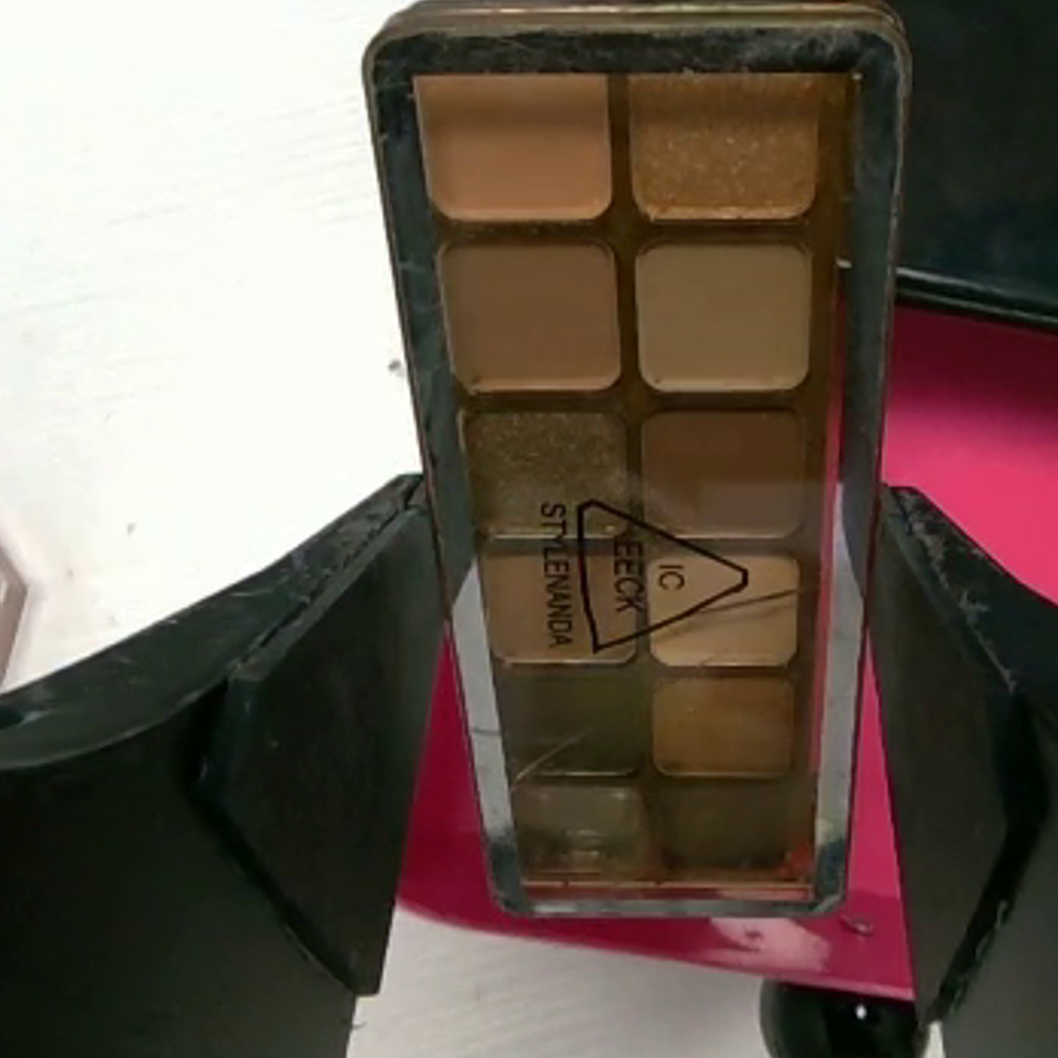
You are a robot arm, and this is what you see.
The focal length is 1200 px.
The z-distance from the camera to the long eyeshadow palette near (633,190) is 11.9 cm.
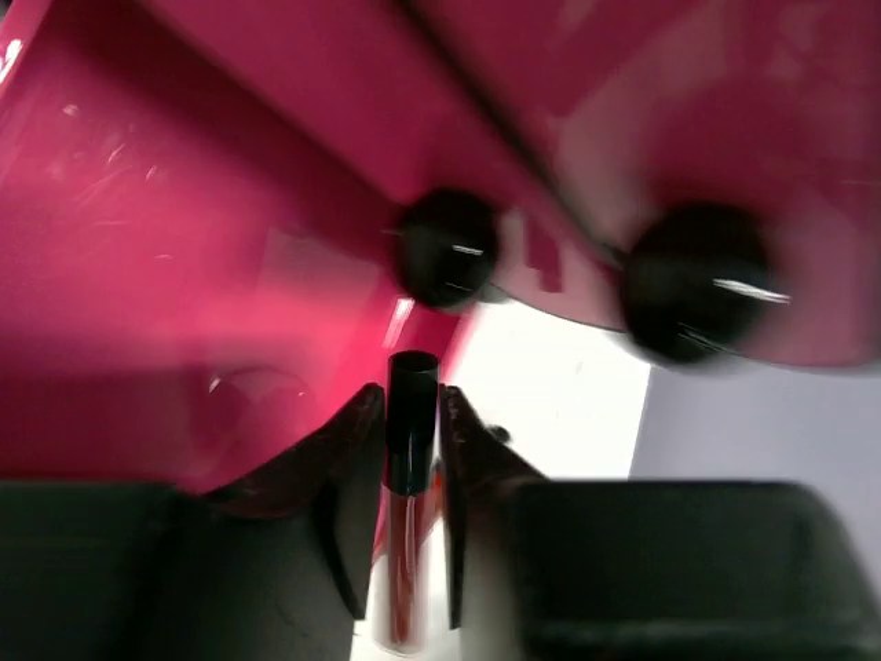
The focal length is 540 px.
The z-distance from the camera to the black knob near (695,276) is 8.7 cm.
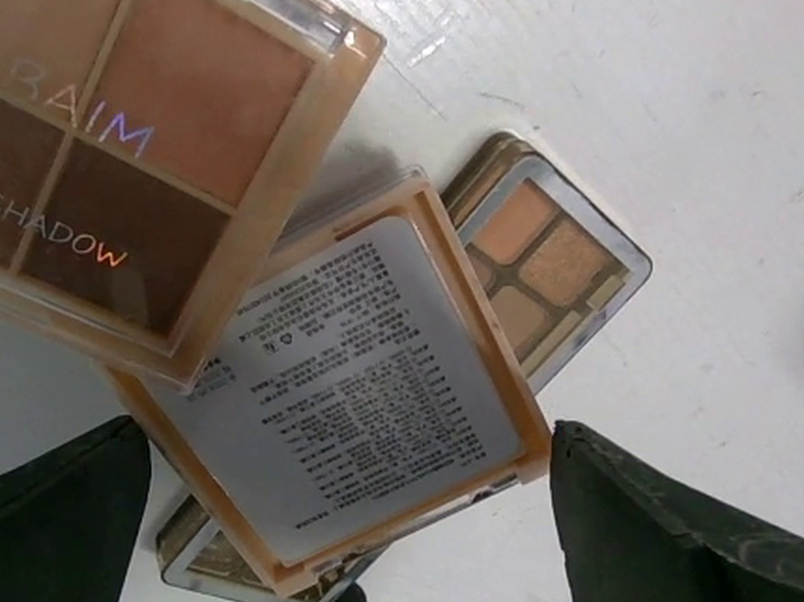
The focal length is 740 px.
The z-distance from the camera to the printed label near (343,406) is 14.2 cm.
